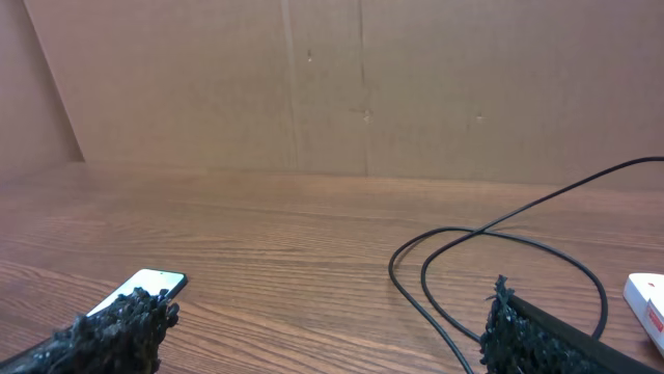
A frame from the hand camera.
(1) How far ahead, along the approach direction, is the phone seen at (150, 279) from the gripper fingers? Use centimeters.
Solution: 25.1
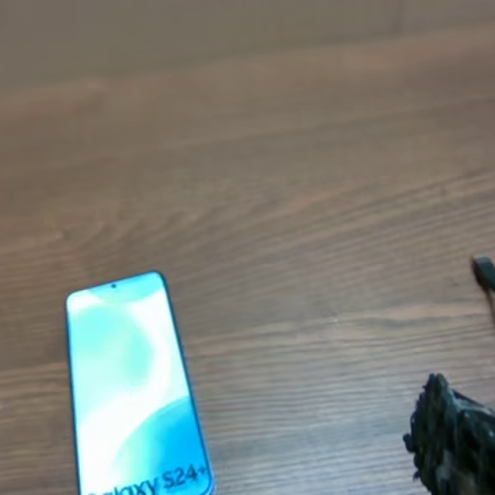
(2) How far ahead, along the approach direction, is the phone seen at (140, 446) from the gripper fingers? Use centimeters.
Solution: 11.2
